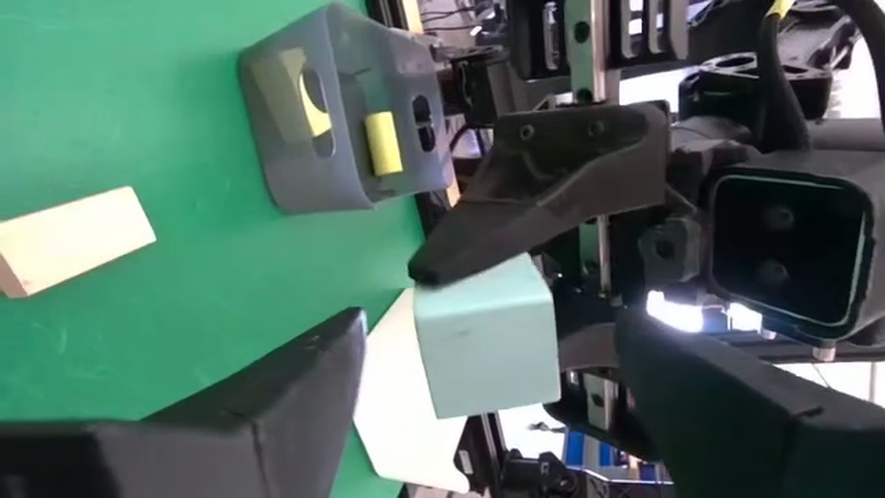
How far does the TCP still need to travel forward to reach the level of the yellow block at pixel 379,122, in centimetres?
37.1 centimeters or so.
Where is the blue block at pixel 484,317 left-right relative to the gripper fingers, and how far, in centimetres?
For the blue block at pixel 484,317: 0.1 centimeters left.
Please tell me how far I should go up or down in the gripper frame to center on the blue block at pixel 484,317. I need it in centimetres.
Move 0.5 centimeters up.
Relative to my gripper, is the yellow block at pixel 379,122 on the left or the right?
From what I can see, left.
